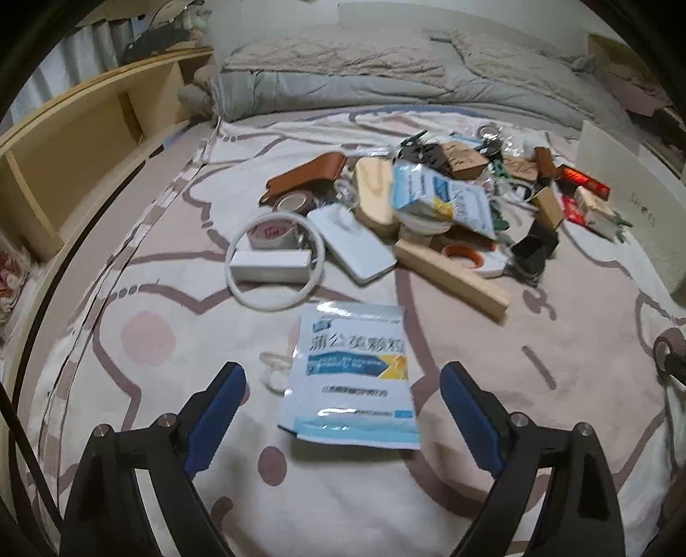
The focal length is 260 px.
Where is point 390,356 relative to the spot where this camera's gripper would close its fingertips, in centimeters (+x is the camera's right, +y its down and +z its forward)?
(2.9, 0.0, 1.4)

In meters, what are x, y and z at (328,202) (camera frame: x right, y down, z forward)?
(-0.012, -0.090, 0.249)

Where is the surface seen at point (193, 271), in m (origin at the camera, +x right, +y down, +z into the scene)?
(-0.132, -0.021, 0.212)

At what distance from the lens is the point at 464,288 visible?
17.1 cm

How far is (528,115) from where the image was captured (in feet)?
1.813

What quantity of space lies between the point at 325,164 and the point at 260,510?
288mm

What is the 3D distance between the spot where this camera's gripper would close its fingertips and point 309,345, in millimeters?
26

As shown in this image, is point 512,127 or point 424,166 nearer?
point 424,166

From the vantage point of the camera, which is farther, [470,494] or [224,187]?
[224,187]

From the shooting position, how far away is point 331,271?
205 millimetres

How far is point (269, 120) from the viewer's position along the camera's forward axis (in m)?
0.554

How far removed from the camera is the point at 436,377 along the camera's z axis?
0.142 metres

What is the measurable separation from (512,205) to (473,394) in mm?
259

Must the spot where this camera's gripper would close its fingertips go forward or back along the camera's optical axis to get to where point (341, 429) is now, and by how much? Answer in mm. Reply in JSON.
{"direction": "back", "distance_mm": 19}

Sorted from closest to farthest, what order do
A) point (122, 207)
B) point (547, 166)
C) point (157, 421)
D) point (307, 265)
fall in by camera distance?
point (157, 421) → point (307, 265) → point (547, 166) → point (122, 207)

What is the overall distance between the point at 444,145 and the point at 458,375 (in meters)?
0.319

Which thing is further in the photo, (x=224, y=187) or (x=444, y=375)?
(x=224, y=187)

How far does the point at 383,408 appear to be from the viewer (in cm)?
12.0

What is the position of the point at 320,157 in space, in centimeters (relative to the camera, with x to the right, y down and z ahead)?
(-2.2, -14.7, 25.7)

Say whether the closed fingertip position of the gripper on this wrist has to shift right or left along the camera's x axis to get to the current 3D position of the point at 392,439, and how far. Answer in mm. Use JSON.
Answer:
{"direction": "right", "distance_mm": 24}

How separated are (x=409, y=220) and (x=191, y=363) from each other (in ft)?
0.615

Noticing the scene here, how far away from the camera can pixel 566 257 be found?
187 millimetres

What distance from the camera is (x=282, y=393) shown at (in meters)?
0.146

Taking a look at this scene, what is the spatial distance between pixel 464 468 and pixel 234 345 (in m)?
0.161

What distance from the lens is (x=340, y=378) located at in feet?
0.433

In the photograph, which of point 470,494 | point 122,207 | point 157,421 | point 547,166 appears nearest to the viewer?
point 157,421
